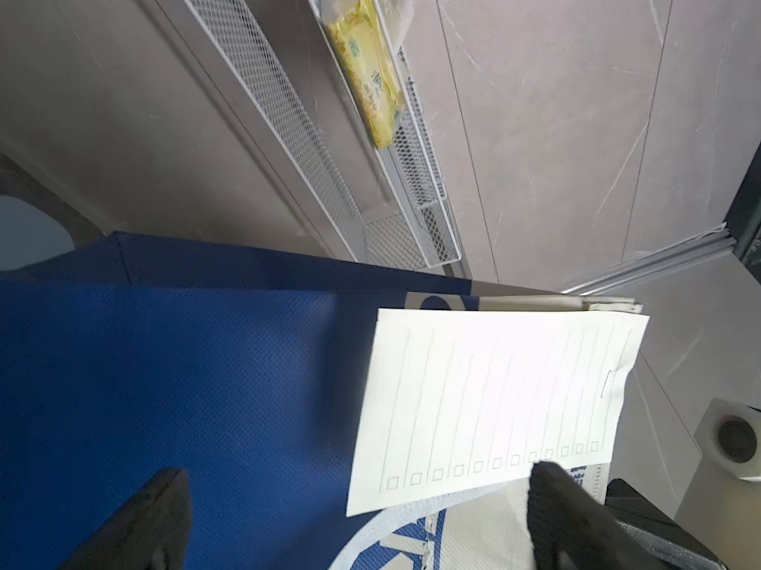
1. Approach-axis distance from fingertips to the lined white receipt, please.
around 0.062 m
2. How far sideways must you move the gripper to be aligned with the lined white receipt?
right: 0.052 m
